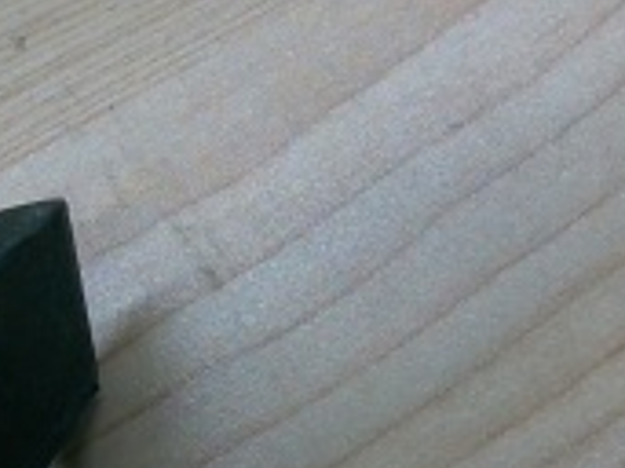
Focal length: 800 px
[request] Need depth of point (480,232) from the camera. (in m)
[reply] 0.101 m
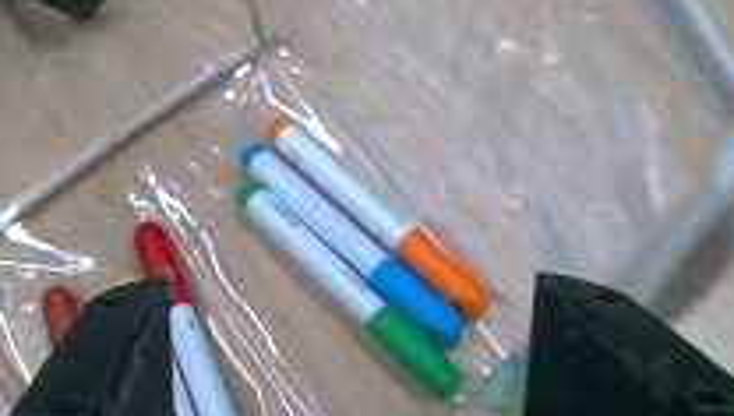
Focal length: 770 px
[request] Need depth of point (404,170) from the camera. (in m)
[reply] 0.380 m
